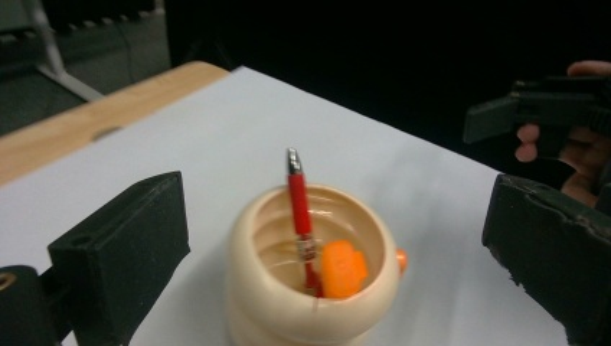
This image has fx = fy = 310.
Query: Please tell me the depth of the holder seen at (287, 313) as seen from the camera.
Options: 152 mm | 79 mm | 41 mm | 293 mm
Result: 152 mm
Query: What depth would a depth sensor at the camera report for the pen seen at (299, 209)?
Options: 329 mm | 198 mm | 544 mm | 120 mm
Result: 198 mm
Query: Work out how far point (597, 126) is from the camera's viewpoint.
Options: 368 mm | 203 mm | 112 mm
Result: 203 mm
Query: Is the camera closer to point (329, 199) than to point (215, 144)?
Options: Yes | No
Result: Yes
